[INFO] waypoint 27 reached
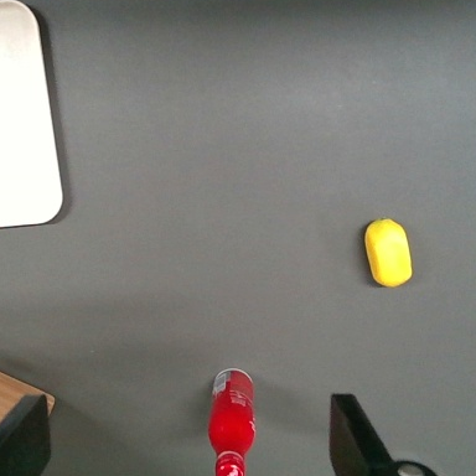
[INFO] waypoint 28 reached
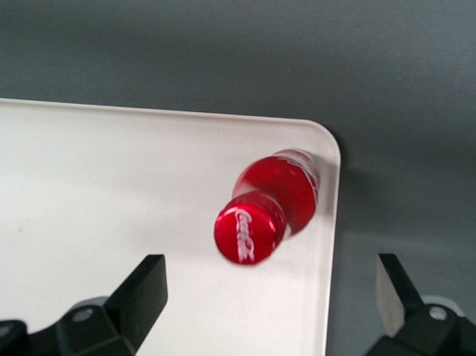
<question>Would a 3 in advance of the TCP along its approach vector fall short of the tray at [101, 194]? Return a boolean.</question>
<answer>true</answer>
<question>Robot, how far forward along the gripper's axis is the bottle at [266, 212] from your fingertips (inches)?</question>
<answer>approximately 0.7 in</answer>
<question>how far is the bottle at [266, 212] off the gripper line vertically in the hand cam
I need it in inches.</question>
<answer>up by 0.6 in</answer>
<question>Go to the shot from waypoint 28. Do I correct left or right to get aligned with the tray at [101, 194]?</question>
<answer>left</answer>
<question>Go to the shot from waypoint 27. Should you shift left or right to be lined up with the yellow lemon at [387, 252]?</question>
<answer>right</answer>
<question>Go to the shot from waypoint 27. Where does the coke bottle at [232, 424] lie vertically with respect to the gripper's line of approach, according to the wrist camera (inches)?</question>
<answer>down by 7.3 in</answer>
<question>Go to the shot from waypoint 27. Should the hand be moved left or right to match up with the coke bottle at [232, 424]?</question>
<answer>right</answer>
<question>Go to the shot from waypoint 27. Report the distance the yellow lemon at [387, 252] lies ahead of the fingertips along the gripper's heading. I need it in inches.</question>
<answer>approximately 15.5 in</answer>
